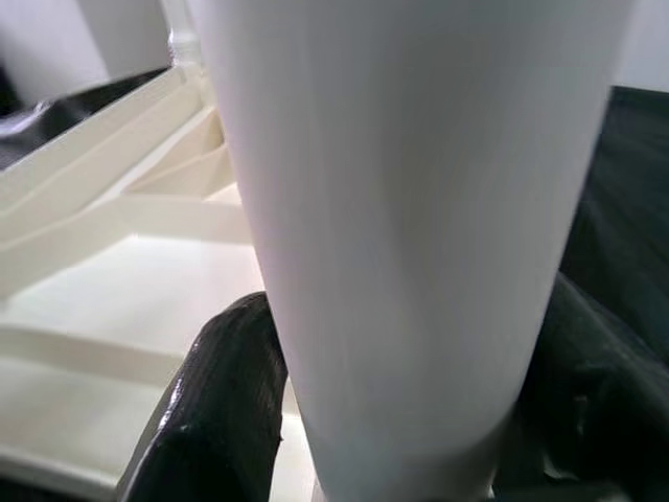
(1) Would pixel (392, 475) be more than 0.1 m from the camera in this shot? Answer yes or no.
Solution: No.
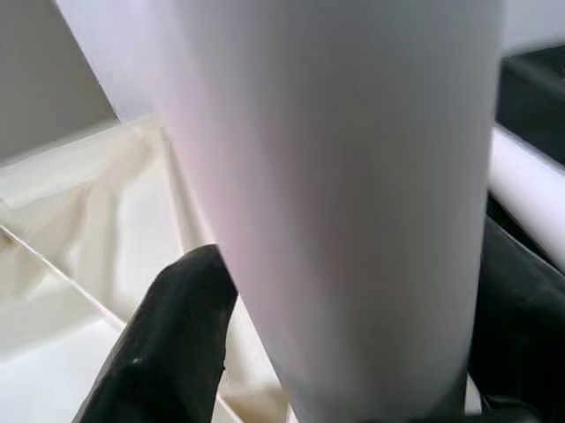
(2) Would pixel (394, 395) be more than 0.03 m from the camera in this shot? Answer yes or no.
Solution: Yes.
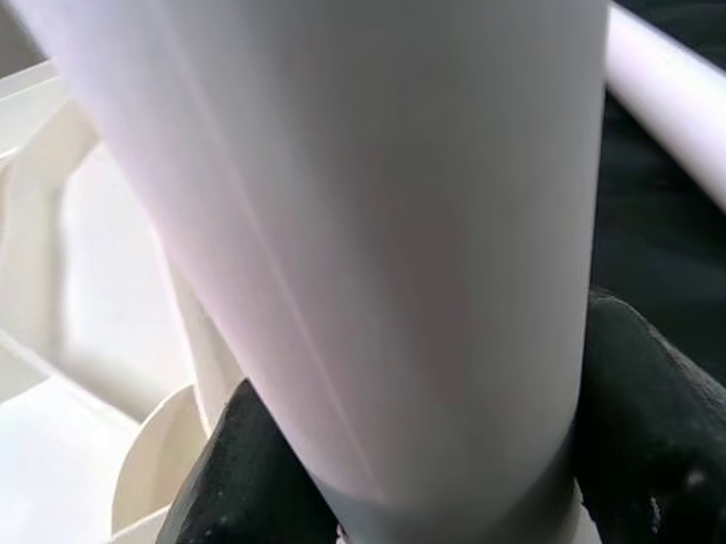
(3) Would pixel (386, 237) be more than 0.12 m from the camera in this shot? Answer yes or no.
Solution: No.
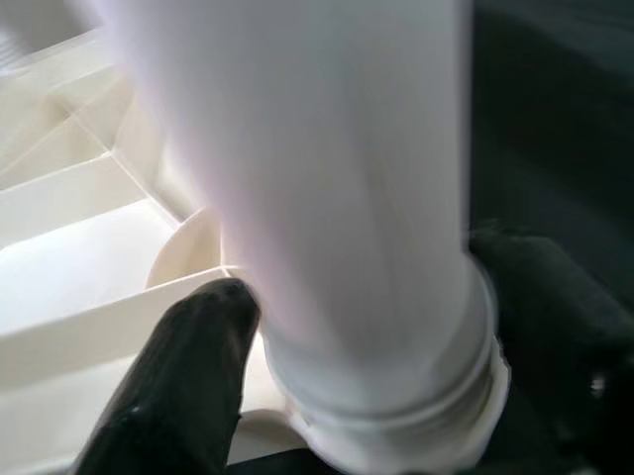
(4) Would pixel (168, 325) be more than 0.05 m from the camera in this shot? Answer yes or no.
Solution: Yes.
